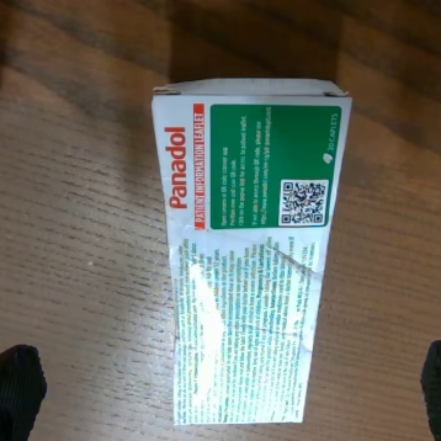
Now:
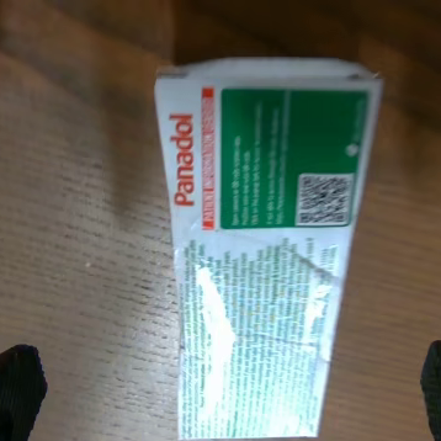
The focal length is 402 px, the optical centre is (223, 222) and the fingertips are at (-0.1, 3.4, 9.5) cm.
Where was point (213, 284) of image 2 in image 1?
[204, 279]
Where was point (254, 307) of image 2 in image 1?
[242, 299]
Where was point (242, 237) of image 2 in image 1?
[230, 236]
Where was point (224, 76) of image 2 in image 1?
[213, 94]
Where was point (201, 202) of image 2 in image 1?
[193, 205]
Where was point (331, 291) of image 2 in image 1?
[312, 285]
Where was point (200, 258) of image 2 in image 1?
[192, 255]
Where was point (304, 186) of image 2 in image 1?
[285, 190]
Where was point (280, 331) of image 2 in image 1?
[265, 322]
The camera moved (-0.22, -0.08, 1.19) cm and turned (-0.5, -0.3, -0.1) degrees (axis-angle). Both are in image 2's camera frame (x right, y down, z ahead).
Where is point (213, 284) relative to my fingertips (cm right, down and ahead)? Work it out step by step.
In image 1: (204, 279)
Lens distortion: small
With the camera's turn undone = (204, 279) rotated by (0.5, 0.3, 0.1) degrees = (206, 275)
Shift in y = 275 - 284 = -9 px, too small to triangulate
Depth by eye: about 10.9 cm
Right of the camera = (x - centre x) * depth / focal length = (213 - 223) * 10.9 / 402 = -0.3 cm
Down from the camera = (y - centre y) * depth / focal length = (284 - 222) * 10.9 / 402 = 1.7 cm
Offset = (right, down, depth) - fingertips = (-0.3, 1.7, 10.9) - (-0.1, 3.4, 9.5) = (-0.2, -1.7, 1.4) cm
Between the fingers? no
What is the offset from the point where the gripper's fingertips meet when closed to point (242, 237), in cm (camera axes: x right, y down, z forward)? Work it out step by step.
In image 1: (230, 236)
Lens distortion: small
With the camera's turn undone = (230, 236) rotated by (0.5, 0.3, 0.1) degrees = (232, 233)
Shift in x = 232 - 242 = -10 px
Pixels from centre = 232 - 223 = 9 px
Depth = (focal length * move right - pixels from centre * move ahead) / shift = (402 * (-0.22) - 9 * 1.19) / (-10) = (-88.44 - 10.71) / (-10) = -99.15 / (-10) = 9.9 cm
Right of the camera = (x - centre x) * depth / focal length = (242 - 223) * 9.9 / 402 = 0.5 cm
Down from the camera = (y - centre y) * depth / focal length = (237 - 222) * 9.9 / 402 = 0.4 cm
Offset = (right, down, depth) - fingertips = (0.5, 0.4, 9.9) - (-0.1, 3.4, 9.5) = (0.6, -3.0, 0.4) cm
Between the fingers? no
